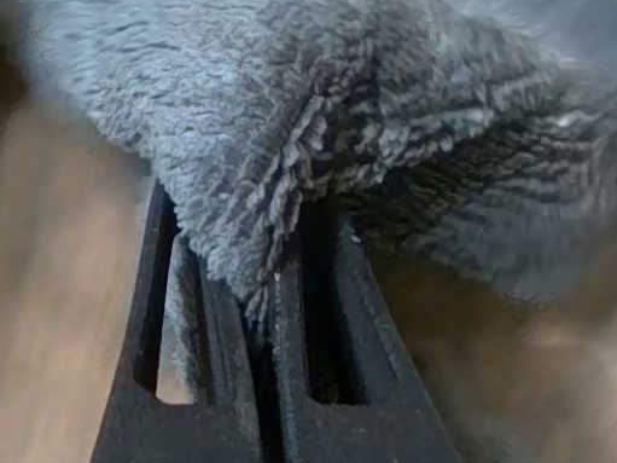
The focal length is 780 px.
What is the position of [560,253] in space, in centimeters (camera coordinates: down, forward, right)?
(0.4, 14.9, 4.4)

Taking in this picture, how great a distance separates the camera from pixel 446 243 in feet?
0.472

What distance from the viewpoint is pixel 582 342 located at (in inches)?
7.13

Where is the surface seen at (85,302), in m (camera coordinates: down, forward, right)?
(0.021, 0.222, -0.065)

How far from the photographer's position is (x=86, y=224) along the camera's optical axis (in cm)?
21.8

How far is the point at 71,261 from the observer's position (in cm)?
22.3

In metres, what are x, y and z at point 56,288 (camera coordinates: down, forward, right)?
(0.017, 0.226, -0.076)

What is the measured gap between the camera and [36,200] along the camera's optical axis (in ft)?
0.738

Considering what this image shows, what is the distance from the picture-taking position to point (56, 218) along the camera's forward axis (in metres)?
0.223

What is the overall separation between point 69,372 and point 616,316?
0.481 feet

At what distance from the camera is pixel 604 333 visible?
179 millimetres

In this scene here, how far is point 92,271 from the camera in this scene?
219 mm

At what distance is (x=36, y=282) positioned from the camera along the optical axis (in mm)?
229
